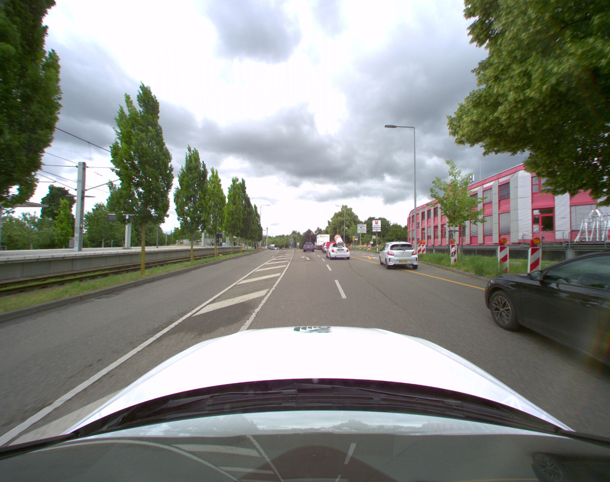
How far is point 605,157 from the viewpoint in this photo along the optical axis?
6.49 metres

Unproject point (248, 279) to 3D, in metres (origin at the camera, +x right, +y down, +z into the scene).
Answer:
(-2.43, 1.57, 9.14)

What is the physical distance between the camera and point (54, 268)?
12567 mm

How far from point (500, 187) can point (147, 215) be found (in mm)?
29352

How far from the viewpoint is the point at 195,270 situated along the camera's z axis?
12061 millimetres

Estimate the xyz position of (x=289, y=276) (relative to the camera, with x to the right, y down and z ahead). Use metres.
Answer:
(-0.86, 1.56, 9.83)

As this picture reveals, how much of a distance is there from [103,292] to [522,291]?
9949mm

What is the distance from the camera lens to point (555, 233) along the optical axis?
18.7 metres

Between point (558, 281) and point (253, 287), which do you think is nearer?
point (558, 281)

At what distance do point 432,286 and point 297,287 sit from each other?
4.40 m

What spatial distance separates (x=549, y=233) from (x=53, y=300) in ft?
96.7

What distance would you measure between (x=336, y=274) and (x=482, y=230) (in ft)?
75.7

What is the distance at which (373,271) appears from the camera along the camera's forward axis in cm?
1145

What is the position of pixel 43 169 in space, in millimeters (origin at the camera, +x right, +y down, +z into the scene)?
(-6997, -1834, 6015)

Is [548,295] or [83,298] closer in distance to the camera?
[548,295]

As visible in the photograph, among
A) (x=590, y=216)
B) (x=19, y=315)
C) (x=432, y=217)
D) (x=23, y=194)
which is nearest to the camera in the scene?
(x=19, y=315)

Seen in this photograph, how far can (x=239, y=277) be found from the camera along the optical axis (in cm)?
962

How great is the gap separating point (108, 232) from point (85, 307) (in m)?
37.6

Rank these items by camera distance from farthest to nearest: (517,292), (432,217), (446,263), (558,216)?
(432,217), (558,216), (446,263), (517,292)

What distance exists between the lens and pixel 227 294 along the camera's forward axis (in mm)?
6480

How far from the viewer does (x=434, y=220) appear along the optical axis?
116ft

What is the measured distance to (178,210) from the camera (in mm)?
16686
